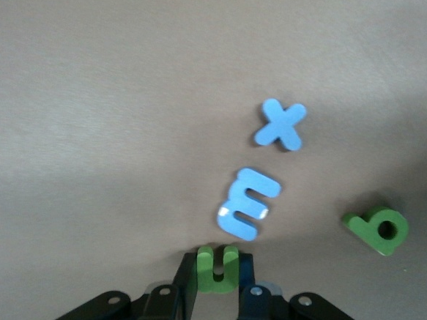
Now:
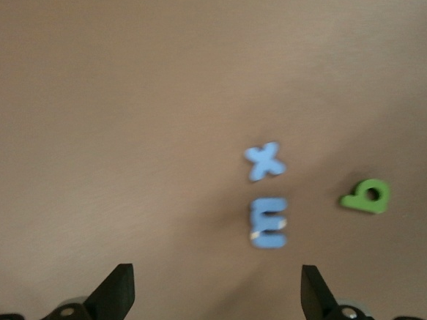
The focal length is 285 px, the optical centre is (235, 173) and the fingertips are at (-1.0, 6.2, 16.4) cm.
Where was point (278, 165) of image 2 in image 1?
[294, 139]
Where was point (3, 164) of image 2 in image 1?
out of view
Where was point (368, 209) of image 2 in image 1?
[371, 244]
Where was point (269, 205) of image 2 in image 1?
[258, 183]
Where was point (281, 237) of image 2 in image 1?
[252, 229]
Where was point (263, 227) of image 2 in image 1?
[238, 207]
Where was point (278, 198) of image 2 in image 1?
[273, 179]
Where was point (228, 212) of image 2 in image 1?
[207, 168]
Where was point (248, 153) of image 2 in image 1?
[267, 106]
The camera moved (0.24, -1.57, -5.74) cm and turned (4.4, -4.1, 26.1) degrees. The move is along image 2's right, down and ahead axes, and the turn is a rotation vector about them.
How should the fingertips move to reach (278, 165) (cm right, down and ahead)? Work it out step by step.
In image 1: (294, 139)
Lens distortion: small
Corrected for the turn = (294, 139) rotated by (-4.4, 4.1, -26.1) degrees = (298, 133)
Parallax in y = 133 - 165 = -32 px
Pixels from centre = 133 - 173 = -40 px
Depth = (focal length * move down - pixels from centre * move ahead) / parallax = (285 * (-1.57) - (-40) * (-5.74)) / (-32) = (-447.45 - 229.6) / (-32) = -677.05 / (-32) = 21.2 cm
Right of the camera = (x - centre x) * depth / focal length = (278 - 235) * 21.2 / 285 = 3.2 cm
Down from the camera = (y - centre y) * depth / focal length = (165 - 173) * 21.2 / 285 = -0.6 cm
From the fingertips = (right, down, depth) - fingertips = (3.2, -0.6, 21.2) - (-1.0, 6.2, 16.4) = (4.2, -6.8, 4.8) cm
Between the fingers? no
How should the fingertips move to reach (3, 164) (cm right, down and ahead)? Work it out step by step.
In image 1: out of view, so can't triangulate
Depth ~ 21.5 cm
Right of the camera ~ -17.7 cm
Down from the camera ~ -0.7 cm
From the fingertips = (right, down, depth) - fingertips = (-17.7, -0.7, 21.5) - (-1.0, 6.2, 16.4) = (-16.7, -6.9, 5.1) cm
Between the fingers? no
